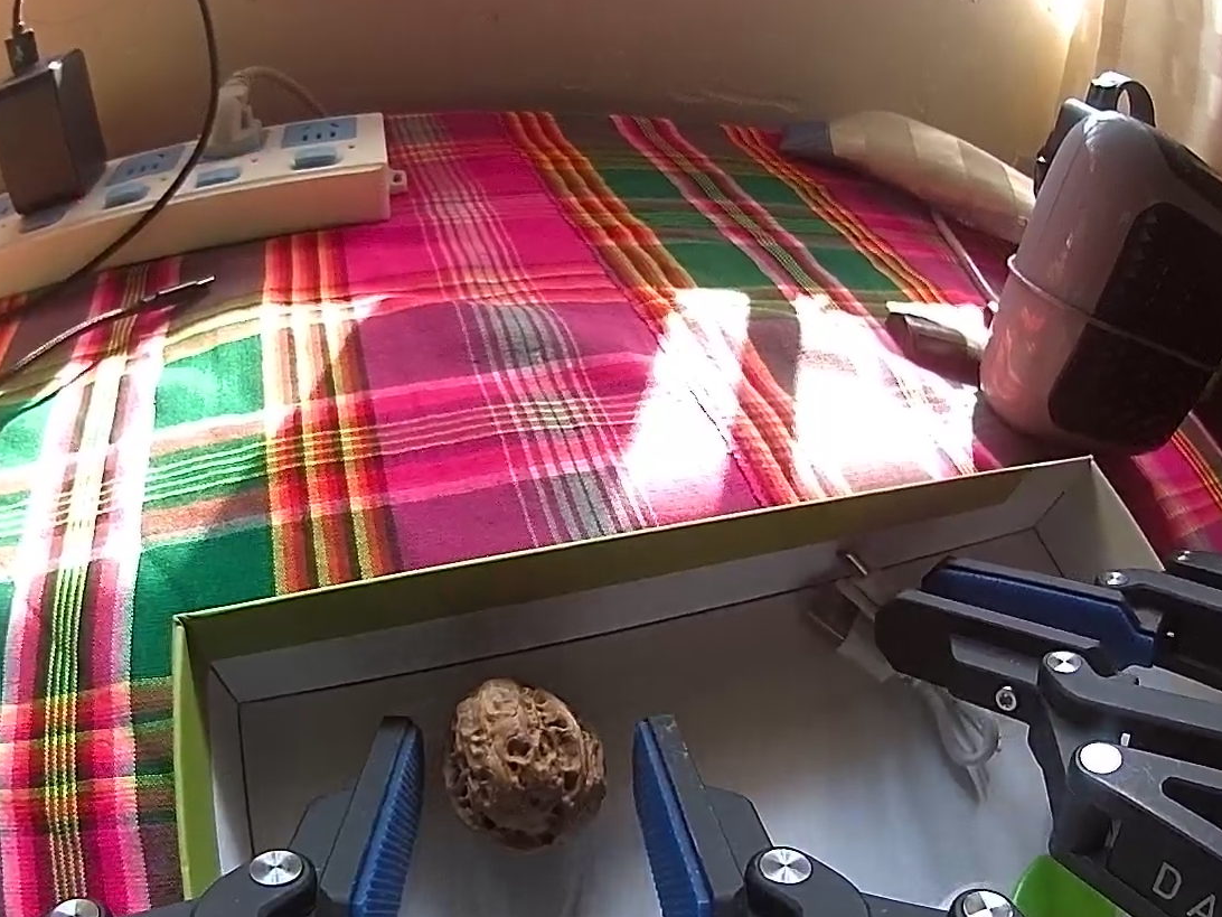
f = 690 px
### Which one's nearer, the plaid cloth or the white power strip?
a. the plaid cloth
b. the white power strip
a

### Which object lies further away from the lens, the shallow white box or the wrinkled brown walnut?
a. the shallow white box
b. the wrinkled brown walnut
a

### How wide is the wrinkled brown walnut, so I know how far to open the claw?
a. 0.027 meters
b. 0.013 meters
a

